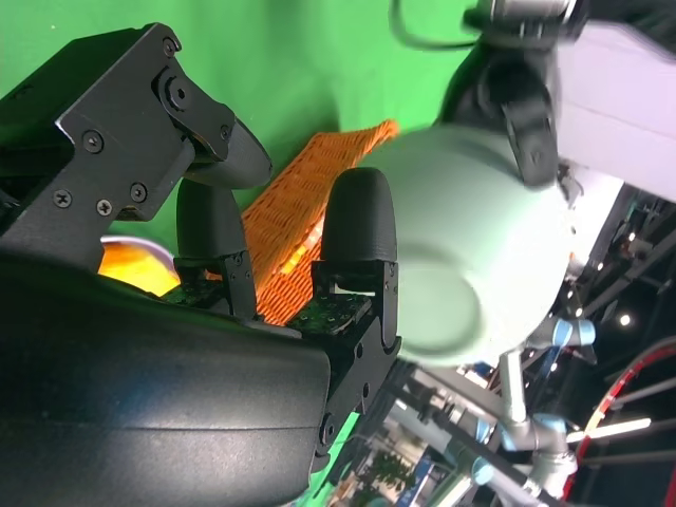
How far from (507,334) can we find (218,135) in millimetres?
265

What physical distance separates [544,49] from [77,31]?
0.292 m

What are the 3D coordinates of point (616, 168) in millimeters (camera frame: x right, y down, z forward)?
(1702, -527, 2533)

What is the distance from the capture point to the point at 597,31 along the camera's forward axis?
82.92 inches

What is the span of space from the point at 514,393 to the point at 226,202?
1722 millimetres

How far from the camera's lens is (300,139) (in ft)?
1.518

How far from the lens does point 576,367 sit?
18.020ft

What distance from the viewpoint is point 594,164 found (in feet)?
8.500

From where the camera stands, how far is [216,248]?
12.4 centimetres

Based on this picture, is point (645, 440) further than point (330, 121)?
Yes

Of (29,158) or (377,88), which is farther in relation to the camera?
(377,88)

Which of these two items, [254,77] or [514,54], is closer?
[514,54]

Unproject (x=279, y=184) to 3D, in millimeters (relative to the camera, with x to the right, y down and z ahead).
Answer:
(-70, -74, 445)

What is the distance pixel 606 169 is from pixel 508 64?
2789 mm

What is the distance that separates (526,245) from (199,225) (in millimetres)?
222

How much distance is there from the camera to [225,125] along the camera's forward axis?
8.7 centimetres

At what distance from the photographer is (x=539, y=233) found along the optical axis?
27.6 cm

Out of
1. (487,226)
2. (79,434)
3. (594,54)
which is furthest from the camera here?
(594,54)

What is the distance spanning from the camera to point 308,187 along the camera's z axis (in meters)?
0.419

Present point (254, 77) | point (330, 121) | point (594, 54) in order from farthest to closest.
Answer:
point (594, 54) > point (330, 121) > point (254, 77)

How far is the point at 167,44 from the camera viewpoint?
0.236ft

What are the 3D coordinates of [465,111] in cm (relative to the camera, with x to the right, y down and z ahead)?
(9.4, -11.0, 31.6)

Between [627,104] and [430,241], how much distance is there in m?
2.642
